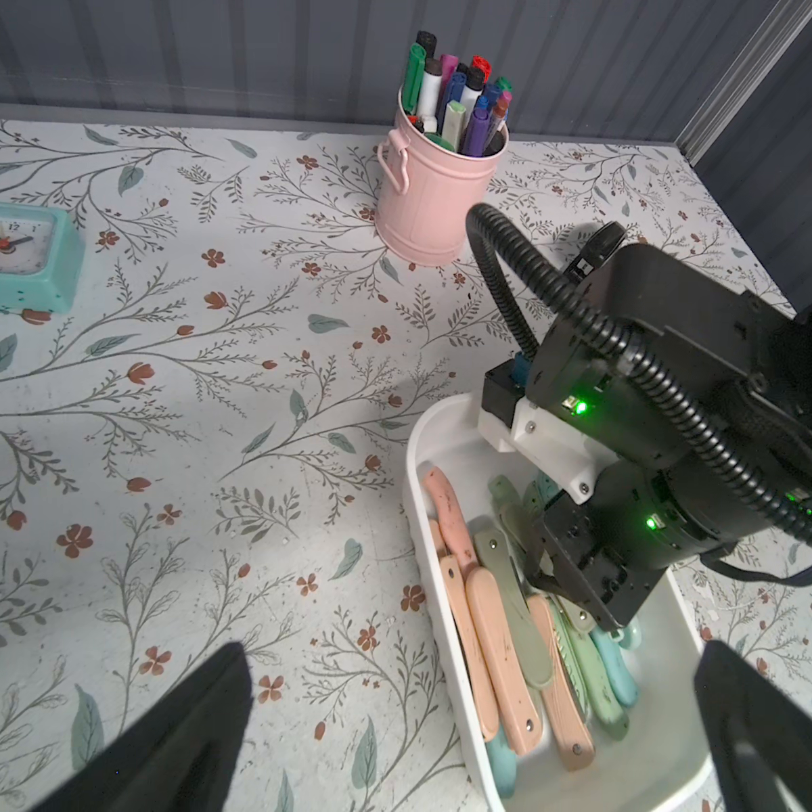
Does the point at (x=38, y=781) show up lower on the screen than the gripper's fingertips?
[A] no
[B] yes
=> [B] yes
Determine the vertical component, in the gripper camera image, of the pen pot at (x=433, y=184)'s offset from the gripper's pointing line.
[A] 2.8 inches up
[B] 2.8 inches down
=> [A] 2.8 inches up
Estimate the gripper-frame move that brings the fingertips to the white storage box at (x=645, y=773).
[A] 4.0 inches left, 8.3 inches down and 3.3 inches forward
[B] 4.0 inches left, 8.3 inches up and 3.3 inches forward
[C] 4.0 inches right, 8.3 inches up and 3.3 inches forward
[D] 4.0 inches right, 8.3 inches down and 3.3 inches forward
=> [D] 4.0 inches right, 8.3 inches down and 3.3 inches forward
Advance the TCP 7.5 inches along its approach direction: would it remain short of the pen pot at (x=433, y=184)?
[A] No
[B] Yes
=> [B] Yes
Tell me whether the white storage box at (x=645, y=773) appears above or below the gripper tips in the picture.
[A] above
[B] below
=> [B] below
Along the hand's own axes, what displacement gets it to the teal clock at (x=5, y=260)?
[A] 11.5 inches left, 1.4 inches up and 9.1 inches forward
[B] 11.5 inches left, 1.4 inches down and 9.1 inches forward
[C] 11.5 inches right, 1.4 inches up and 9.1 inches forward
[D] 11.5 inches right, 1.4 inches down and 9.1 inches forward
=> [A] 11.5 inches left, 1.4 inches up and 9.1 inches forward
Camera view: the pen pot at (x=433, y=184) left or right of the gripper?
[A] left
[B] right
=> [A] left
